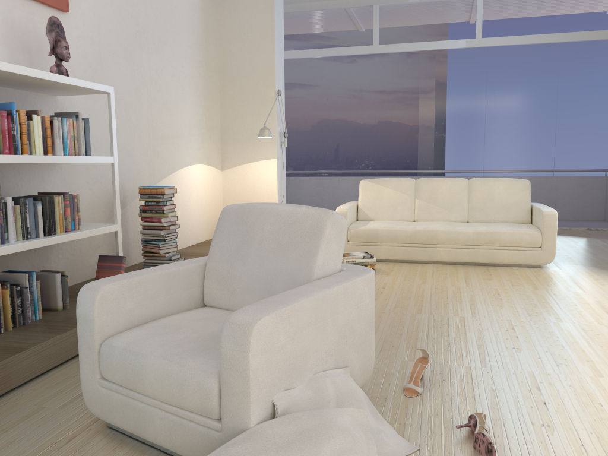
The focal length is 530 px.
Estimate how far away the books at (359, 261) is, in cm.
508.2
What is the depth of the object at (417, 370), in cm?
244.9
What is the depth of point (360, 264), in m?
5.073
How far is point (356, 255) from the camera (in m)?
5.063
